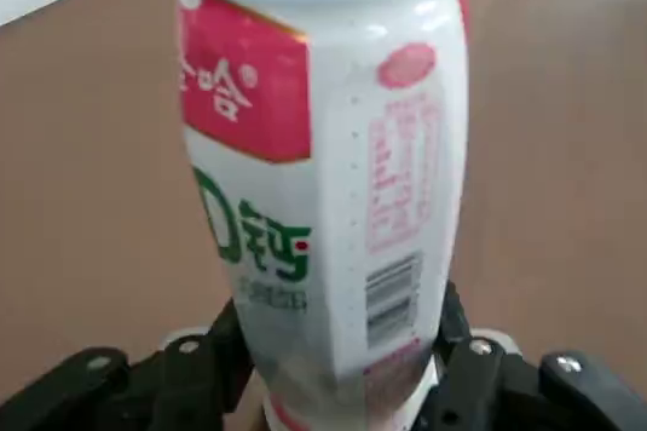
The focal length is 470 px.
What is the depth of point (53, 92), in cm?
33.2
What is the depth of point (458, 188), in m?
0.094
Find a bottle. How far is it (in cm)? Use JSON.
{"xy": [322, 45], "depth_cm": 6.7}
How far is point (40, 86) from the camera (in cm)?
33.7
